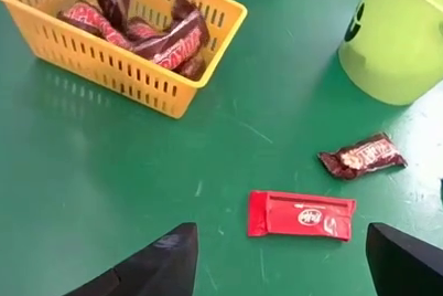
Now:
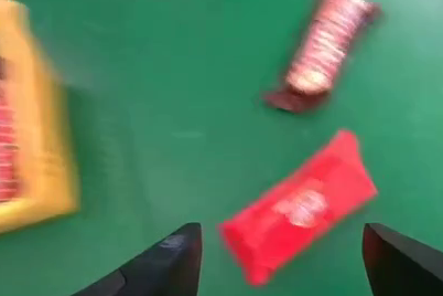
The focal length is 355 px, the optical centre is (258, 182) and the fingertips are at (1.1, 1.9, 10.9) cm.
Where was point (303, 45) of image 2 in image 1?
[359, 147]
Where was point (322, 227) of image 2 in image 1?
[313, 231]
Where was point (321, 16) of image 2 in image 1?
[376, 142]
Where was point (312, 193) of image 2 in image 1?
[319, 213]
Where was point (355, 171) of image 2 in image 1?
[347, 221]
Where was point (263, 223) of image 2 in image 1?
[282, 205]
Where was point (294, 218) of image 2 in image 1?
[301, 216]
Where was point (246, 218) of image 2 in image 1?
[273, 195]
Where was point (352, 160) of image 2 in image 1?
[348, 215]
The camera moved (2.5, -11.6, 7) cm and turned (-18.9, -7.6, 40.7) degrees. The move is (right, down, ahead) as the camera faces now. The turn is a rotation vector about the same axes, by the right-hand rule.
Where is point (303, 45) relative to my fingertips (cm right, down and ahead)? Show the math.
Match in image 1: (359, 147)
Lens distortion: small
With the camera's turn undone = (359, 147) rotated by (18.9, 7.6, -40.7) degrees = (324, -63)
Parallax in y = -63 − 45 = -108 px
Pixels from centre = -63 − 182 = -245 px
Depth = (focal length × move down − pixels from centre × move ahead) ÷ parallax = (355 × (-11.6) − (-245) × 7) ÷ (-108) = (-4118 − (-1715)) ÷ (-108) = -2403 ÷ (-108) = 22.2 cm
Right of the camera = (x − centre x) × depth ÷ focal length = (303 − 258) × 22.2 ÷ 355 = 2.8 cm
Down from the camera = (y − centre y) × depth ÷ focal length = (45 − 182) × 22.2 ÷ 355 = -8.6 cm
From the fingertips = (right, down, depth) − fingertips = (2.8, -8.6, 22.2) − (1.1, 1.9, 10.9) = (1.7, -10.5, 11.3) cm
Would the fingertips close on that exact spot? no
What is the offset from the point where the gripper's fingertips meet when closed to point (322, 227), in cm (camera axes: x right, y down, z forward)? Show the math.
Match in image 1: (313, 231)
Lens distortion: small
With the camera's turn undone = (313, 231) rotated by (18.9, 7.6, -40.7) degrees = (339, 54)
Parallax in y = 54 − 227 = -173 px
Pixels from centre = 54 − 182 = -128 px
Depth = (focal length × move down − pixels from centre × move ahead) ÷ parallax = (355 × (-11.6) − (-128) × 7) ÷ (-173) = (-4118 − (-896)) ÷ (-173) = -3222 ÷ (-173) = 18.6 cm
Right of the camera = (x − centre x) × depth ÷ focal length = (322 − 258) × 18.6 ÷ 355 = 3.4 cm
Down from the camera = (y − centre y) × depth ÷ focal length = (227 − 182) × 18.6 ÷ 355 = 2.4 cm
From the fingertips = (right, down, depth) − fingertips = (3.4, 2.4, 18.6) − (1.1, 1.9, 10.9) = (2.3, 0.5, 7.7) cm
Would the fingertips close on that exact spot? no
